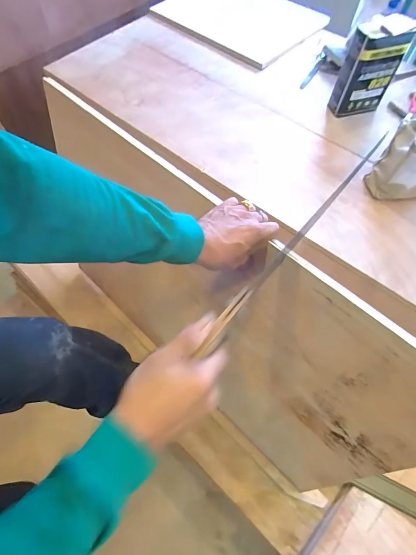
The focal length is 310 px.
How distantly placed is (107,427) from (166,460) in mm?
989

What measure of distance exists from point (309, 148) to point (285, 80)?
0.38 meters

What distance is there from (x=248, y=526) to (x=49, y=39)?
87.76 inches

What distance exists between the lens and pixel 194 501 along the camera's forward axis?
1035 mm

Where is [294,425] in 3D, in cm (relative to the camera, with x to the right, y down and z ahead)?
(19.1, 33.3, 67.6)

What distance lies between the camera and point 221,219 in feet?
1.50

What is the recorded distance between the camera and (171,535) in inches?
38.60

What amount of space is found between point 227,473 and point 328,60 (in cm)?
157.5

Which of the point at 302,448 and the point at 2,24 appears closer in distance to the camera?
the point at 302,448

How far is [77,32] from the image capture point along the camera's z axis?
1579 millimetres

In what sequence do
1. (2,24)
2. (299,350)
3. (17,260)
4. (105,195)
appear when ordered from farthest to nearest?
(2,24) → (299,350) → (105,195) → (17,260)

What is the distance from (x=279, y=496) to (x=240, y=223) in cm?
76.7

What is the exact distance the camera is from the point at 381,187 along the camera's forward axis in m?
0.97

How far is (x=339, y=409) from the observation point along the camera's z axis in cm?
55.3

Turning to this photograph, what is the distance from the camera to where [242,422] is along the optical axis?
2.706ft

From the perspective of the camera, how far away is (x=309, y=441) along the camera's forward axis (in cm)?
67.1

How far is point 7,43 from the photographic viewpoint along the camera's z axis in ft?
4.92

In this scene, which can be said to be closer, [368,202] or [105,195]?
[105,195]

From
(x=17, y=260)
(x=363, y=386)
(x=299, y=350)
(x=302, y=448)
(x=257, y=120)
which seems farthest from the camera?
(x=257, y=120)

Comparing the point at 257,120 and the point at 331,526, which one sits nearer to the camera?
the point at 331,526

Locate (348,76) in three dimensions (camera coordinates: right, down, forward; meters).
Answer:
(0.454, -0.647, 1.086)

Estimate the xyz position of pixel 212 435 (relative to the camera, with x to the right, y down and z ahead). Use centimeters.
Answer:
(1.1, 46.2, 87.0)

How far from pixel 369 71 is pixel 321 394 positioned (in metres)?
1.06
